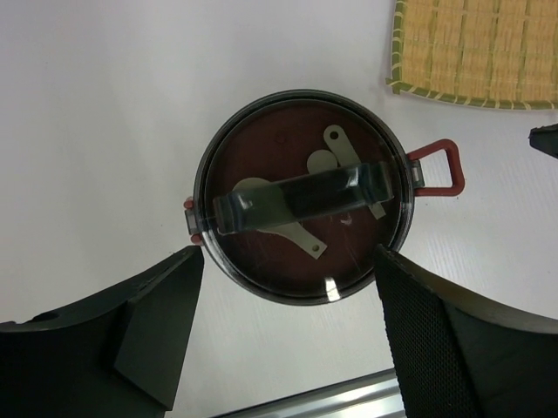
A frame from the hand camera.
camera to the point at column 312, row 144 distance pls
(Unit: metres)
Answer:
approximately 0.238 m
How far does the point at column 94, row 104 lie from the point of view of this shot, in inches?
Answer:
approximately 16.3 in
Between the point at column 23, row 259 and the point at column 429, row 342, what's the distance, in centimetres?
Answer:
approximately 49.2 cm
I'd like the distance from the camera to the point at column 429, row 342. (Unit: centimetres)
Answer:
approximately 9.1 cm
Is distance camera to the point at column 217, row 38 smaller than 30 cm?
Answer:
no
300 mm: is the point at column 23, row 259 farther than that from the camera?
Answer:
yes
